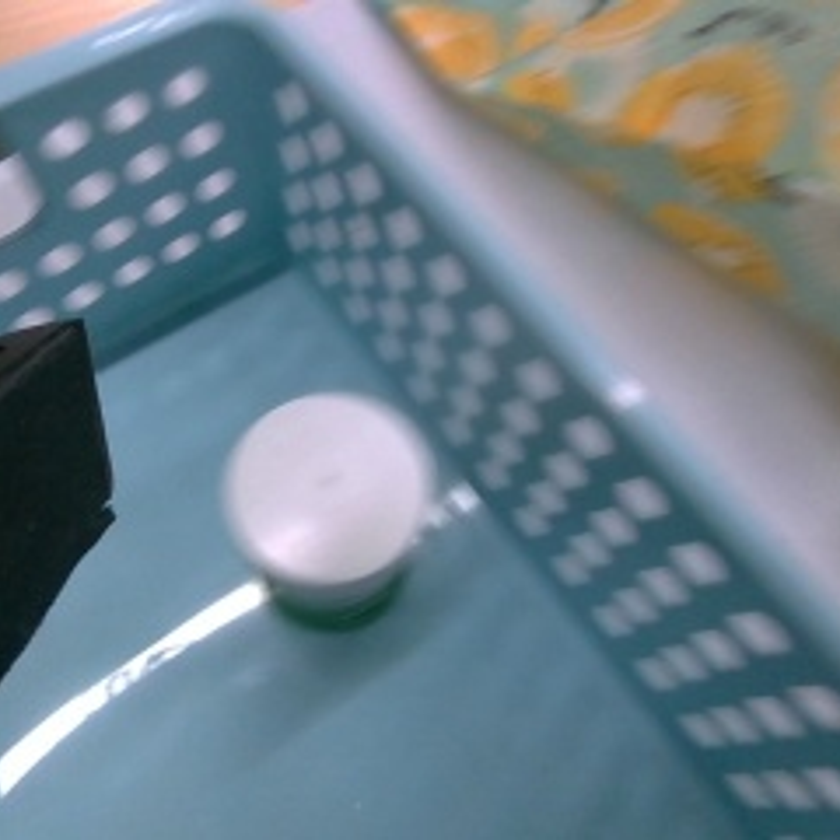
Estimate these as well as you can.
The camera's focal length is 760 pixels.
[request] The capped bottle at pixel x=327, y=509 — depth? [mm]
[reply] about 150 mm
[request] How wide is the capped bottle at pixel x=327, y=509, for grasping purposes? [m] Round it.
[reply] about 0.04 m
